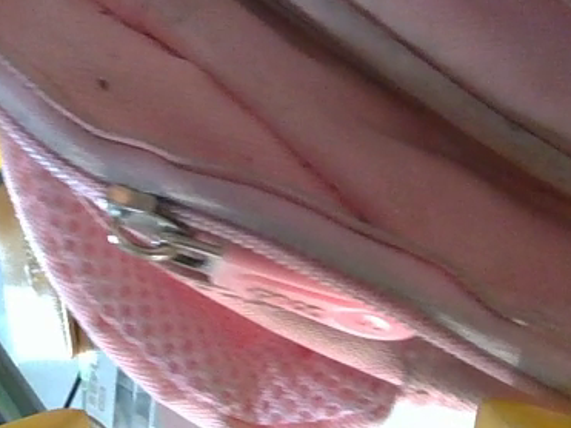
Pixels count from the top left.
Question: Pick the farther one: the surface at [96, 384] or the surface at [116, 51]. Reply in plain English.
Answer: Of the pair the surface at [96, 384] and the surface at [116, 51], the one farther out is the surface at [96, 384].

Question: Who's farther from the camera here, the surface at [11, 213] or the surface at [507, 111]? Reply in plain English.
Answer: Seen from the camera, of the surface at [11, 213] and the surface at [507, 111] the further one is the surface at [11, 213].

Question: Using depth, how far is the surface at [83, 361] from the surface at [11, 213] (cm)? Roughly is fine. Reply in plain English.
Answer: Straight-line distance, the surface at [83, 361] to the surface at [11, 213]: 8 centimeters.

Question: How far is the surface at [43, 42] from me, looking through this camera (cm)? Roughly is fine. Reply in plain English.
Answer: The distance from the camera to the surface at [43, 42] comes out to 9 centimeters.

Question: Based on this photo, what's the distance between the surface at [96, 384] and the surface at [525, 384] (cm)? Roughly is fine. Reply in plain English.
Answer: The 3D distance between the surface at [96, 384] and the surface at [525, 384] comes to 25 centimeters.

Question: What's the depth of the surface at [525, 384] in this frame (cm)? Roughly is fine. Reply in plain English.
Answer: The depth at the surface at [525, 384] is 9 centimeters.

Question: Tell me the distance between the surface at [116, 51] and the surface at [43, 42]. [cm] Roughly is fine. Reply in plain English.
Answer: The surface at [116, 51] and the surface at [43, 42] sit about 1 centimeter from each other.

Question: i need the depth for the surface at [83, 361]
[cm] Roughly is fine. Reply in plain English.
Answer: Looking through the camera, the surface at [83, 361] is about 29 centimeters away.

